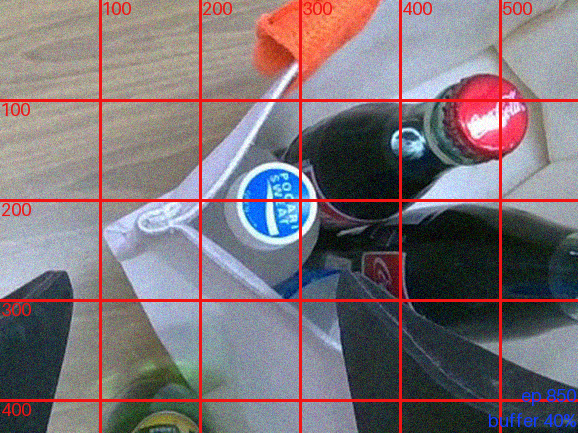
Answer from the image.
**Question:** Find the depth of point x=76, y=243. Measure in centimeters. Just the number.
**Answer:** 38.7

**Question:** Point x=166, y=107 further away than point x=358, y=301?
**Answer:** Yes

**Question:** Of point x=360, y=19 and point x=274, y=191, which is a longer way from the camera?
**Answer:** point x=274, y=191

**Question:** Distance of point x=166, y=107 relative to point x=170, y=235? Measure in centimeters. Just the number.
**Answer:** 27.1

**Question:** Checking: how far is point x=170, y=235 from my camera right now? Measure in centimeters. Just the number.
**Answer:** 15.6

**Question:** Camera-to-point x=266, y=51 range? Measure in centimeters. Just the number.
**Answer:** 17.2

